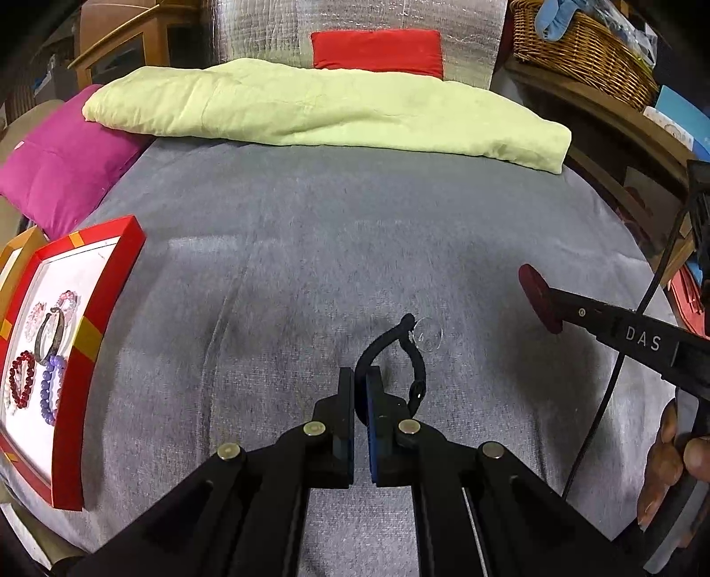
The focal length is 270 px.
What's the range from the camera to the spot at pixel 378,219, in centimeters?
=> 24.0 centimeters.
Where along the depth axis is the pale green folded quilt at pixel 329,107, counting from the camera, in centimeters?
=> 31.2 centimeters.
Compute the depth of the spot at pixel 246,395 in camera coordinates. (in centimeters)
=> 14.3 centimeters.
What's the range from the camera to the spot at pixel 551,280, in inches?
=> 8.2 inches.
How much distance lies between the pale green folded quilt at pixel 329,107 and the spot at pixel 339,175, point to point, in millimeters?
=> 135 millimeters.
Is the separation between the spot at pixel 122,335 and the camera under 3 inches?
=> No.
